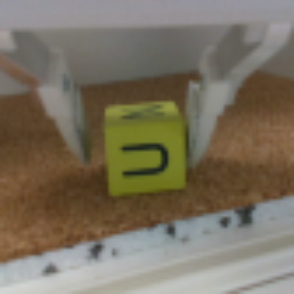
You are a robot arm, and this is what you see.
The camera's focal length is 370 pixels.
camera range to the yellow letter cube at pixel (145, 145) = 15.9cm.
